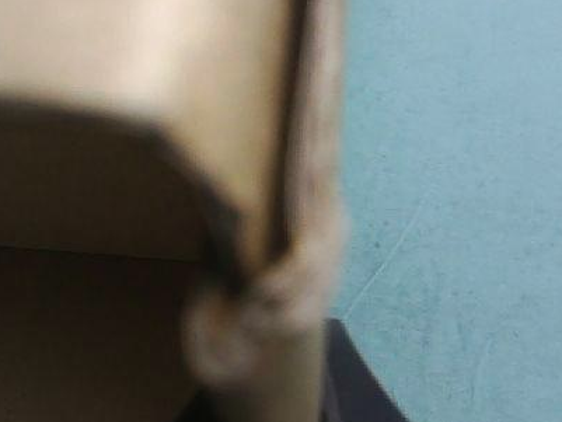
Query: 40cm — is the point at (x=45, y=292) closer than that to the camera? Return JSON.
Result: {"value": true}
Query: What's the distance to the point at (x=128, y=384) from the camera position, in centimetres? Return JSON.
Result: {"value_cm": 21.7}
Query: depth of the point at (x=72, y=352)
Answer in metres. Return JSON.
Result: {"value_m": 0.222}
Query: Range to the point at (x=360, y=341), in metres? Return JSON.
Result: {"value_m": 0.230}
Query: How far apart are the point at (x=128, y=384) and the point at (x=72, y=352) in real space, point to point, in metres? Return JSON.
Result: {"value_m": 0.021}
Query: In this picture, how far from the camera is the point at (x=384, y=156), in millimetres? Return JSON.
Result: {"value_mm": 270}
